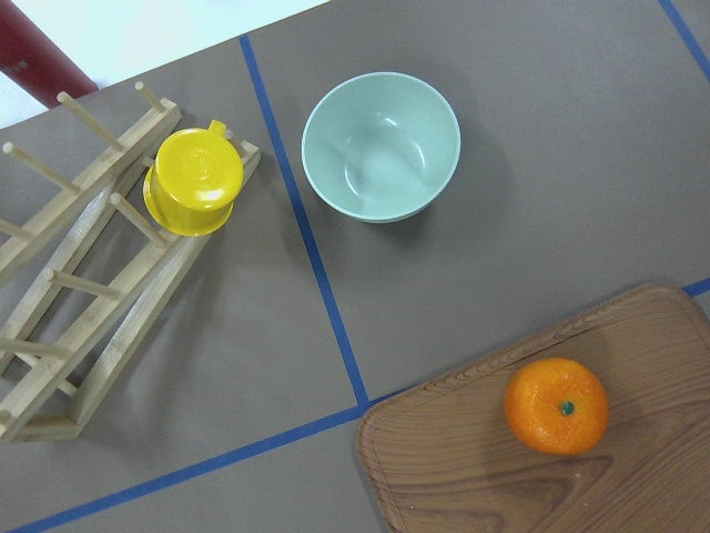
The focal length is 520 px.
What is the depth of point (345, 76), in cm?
52.1
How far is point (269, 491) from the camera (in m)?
0.435
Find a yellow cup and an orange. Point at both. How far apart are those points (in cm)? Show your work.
Yellow cup: pixel (194, 183), depth ≈ 37.8 cm
Orange: pixel (557, 405), depth ≈ 36.7 cm
Offset across the image ≈ 30.6 cm
Depth offset = 37.8 - 36.7 = 1.1 cm
Straight-line distance = √(offset across the image² + depth offset²) = √(30.6² + 1.1²) = 30.6 cm
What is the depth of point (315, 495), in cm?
43.0
